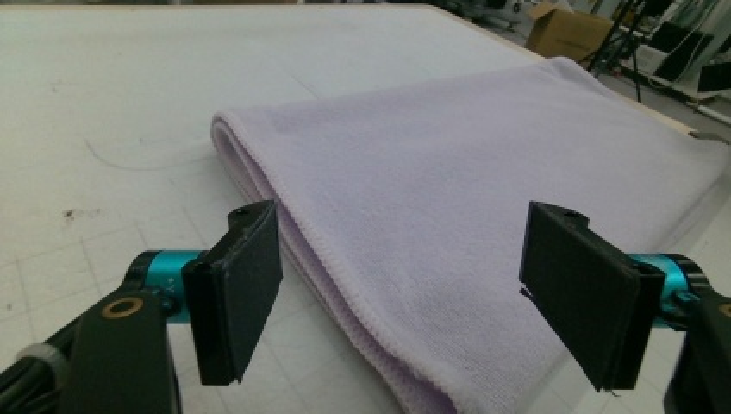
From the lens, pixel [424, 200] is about 0.199 m away.
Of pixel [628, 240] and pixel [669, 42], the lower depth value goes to pixel [628, 240].
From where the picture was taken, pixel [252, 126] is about 0.193 m away.
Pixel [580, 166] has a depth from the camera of 0.270 m.
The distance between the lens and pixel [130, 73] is 0.248 m.
